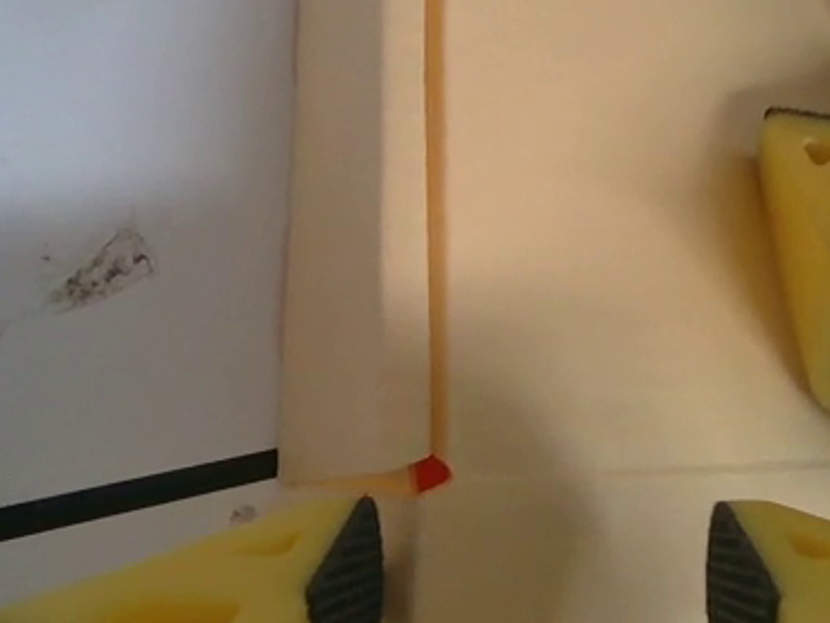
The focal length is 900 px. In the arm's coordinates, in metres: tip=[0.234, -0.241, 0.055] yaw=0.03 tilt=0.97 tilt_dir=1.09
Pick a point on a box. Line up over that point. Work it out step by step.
Box: pixel (583, 120)
Where the gripper would land: (505, 539)
Error right in the picture ≈ 0.011 m
Error up in the picture ≈ 0.054 m
Picture right, in the arm's axes = (cos(yaw), sin(yaw)) = (cos(0.03), sin(0.03)) = (1.000, 0.030)
Picture up, in the arm's axes = (-sin(yaw), cos(yaw)) = (-0.030, 1.000)
Move = error right × picture right + error up × picture up = 0.011 × (1.000, 0.030) + 0.054 × (-0.030, 1.000) = (0.009, 0.054) m
Target = tip + move = (0.234, -0.241) + (0.009, 0.054) = (0.243, -0.187) m
Length of the move = √(0.009² + 0.054²) = 0.055 m
Lined up before moving (within 0.02 m)? 0.055 ≥ 0.02, so no
